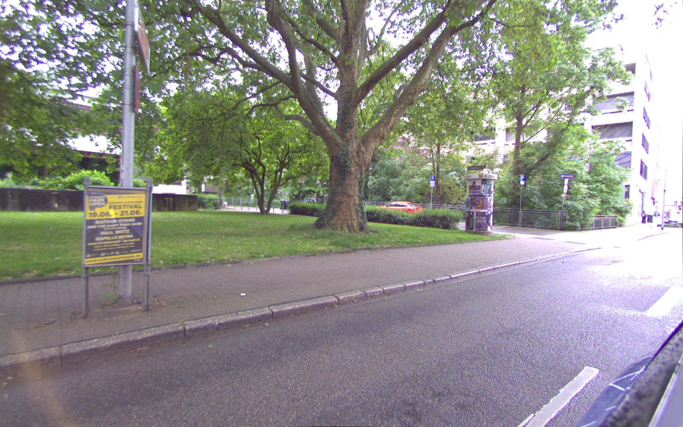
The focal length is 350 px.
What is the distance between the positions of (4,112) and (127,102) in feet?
41.6

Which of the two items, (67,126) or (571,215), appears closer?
(67,126)

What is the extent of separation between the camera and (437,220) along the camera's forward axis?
21.5 meters

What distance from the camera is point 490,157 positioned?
1385 inches

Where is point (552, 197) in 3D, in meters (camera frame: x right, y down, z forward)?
(18.12, -0.98, 29.64)

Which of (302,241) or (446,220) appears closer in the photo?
(302,241)

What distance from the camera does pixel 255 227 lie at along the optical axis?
13.7 m

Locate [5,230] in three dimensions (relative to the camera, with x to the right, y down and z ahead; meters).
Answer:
(-10.08, 0.60, 10.75)

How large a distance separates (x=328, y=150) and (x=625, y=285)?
965cm

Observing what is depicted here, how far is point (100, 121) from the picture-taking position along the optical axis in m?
13.8

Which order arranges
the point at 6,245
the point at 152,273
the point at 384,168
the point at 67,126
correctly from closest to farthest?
the point at 152,273
the point at 6,245
the point at 67,126
the point at 384,168

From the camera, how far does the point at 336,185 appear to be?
1232cm

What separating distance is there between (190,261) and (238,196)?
46143mm

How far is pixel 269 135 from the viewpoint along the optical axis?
24.8 m

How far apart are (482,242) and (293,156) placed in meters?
20.0

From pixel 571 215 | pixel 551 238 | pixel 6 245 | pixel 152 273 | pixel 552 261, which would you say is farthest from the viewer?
pixel 571 215

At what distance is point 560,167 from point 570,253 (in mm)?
15723

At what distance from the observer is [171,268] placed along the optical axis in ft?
22.4

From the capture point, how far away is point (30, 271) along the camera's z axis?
577 centimetres

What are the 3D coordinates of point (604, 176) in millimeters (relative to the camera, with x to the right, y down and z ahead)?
(21401, -2554, 28247)

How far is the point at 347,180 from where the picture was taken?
12.2 metres

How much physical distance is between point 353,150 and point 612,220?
83.3 feet

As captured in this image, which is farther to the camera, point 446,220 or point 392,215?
point 392,215
